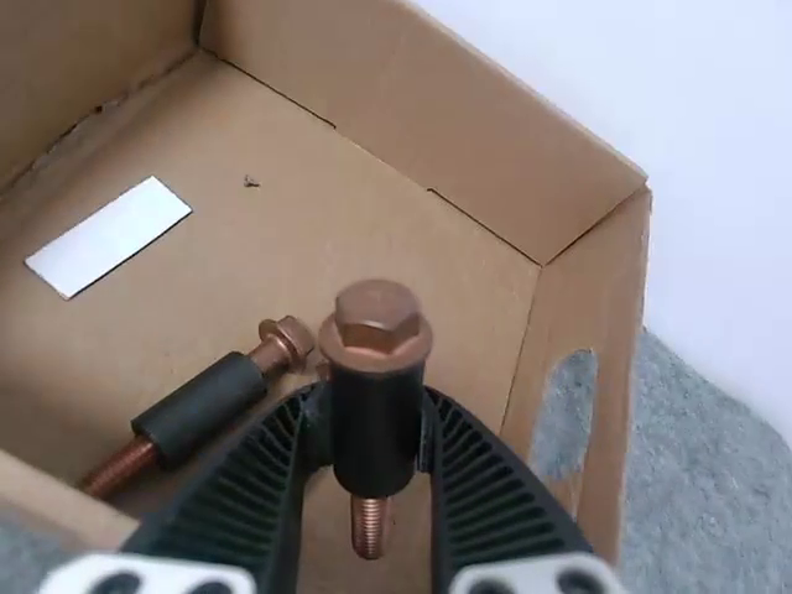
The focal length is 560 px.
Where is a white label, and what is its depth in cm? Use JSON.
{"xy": [108, 235], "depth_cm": 17.6}
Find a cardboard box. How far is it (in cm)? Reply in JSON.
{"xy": [408, 98], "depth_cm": 22.2}
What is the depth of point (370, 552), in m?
0.134
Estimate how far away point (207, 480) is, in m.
0.092
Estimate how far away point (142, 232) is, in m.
0.182
